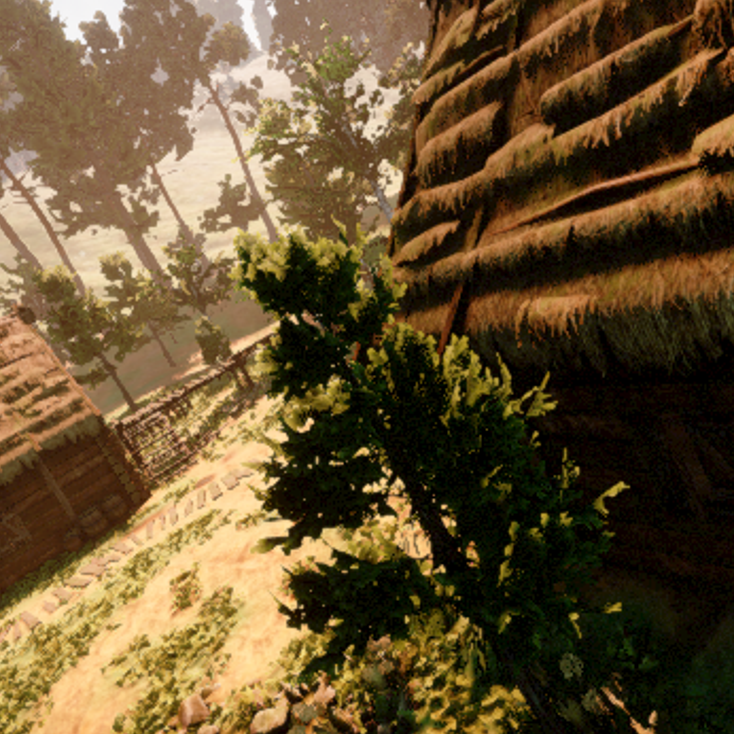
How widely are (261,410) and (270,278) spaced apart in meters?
20.2

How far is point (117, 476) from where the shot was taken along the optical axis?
2227 cm

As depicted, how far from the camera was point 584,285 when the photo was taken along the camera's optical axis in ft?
21.6

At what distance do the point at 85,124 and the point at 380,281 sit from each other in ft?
181

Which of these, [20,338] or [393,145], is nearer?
[20,338]

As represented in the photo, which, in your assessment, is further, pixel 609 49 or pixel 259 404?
pixel 259 404

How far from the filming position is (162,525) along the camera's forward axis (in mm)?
19186

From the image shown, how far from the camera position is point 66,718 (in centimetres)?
1262

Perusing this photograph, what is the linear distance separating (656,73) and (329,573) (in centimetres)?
559

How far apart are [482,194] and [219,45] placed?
191 feet

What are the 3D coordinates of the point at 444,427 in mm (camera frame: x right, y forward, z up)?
(651, 5927, -514)

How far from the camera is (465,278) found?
8.16 meters

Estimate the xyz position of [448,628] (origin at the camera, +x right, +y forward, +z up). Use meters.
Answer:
(1.12, 9.76, -3.69)

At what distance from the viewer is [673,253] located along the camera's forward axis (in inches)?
230

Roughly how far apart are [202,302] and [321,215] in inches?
342

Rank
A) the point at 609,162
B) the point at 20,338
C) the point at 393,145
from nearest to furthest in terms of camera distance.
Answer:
1. the point at 609,162
2. the point at 20,338
3. the point at 393,145

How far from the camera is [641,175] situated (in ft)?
20.4

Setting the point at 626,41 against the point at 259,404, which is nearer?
the point at 626,41

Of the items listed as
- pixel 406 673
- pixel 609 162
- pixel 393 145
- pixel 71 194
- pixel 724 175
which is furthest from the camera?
pixel 71 194

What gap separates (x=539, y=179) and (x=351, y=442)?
12.2 ft

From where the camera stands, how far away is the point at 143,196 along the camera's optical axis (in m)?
63.3

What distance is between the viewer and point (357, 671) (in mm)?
10313

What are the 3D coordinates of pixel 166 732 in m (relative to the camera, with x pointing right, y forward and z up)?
(-3.26, 10.89, -5.89)
